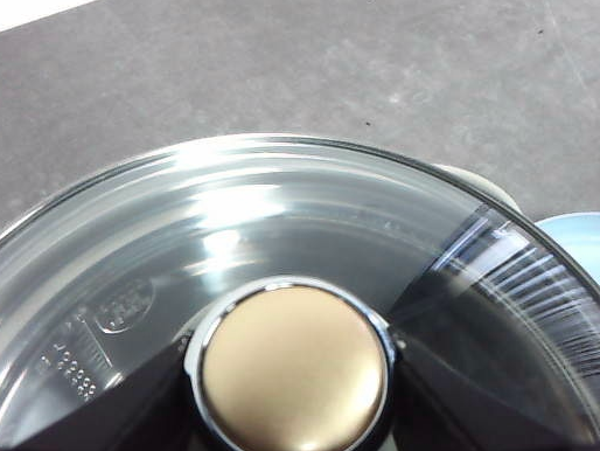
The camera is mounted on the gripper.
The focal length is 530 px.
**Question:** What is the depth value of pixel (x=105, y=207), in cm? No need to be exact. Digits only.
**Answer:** 17

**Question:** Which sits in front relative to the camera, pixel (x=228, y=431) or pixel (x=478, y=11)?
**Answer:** pixel (x=228, y=431)

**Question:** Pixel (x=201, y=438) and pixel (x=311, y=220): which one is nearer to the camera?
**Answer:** pixel (x=201, y=438)

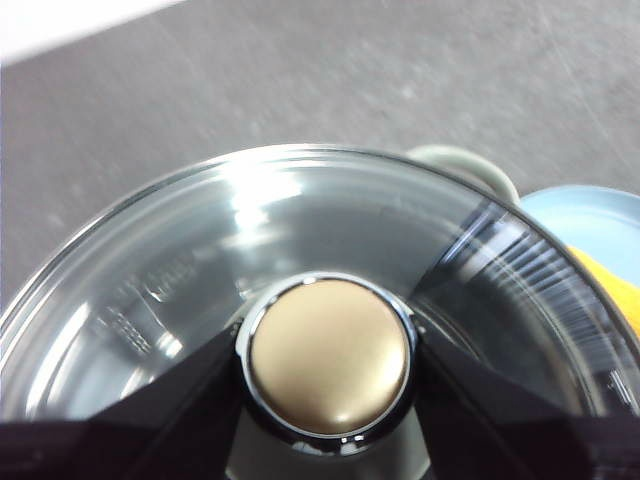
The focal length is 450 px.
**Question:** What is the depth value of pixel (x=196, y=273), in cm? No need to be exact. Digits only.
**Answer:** 18

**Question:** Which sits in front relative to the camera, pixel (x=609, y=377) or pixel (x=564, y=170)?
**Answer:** pixel (x=609, y=377)

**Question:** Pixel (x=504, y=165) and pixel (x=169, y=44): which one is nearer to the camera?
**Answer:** pixel (x=504, y=165)

